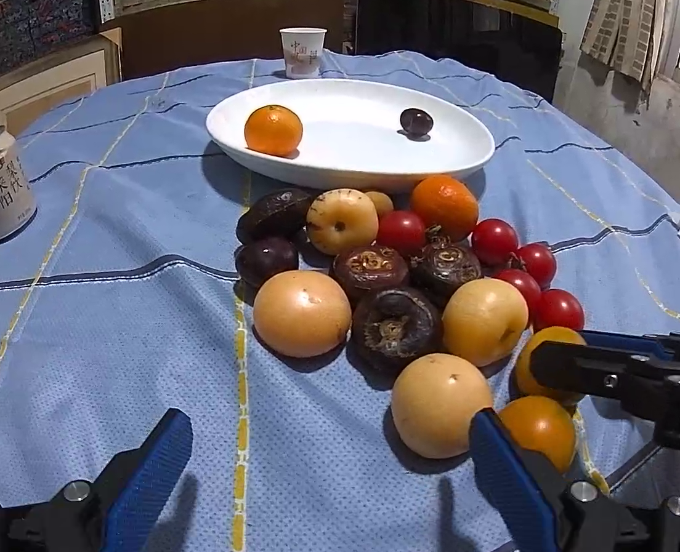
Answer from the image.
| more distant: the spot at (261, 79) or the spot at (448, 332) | spot at (261, 79) |
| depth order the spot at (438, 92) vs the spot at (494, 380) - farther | spot at (438, 92) |
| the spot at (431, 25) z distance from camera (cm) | 119 |
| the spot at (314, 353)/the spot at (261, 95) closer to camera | spot at (314, 353) |
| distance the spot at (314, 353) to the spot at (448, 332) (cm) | 6 |
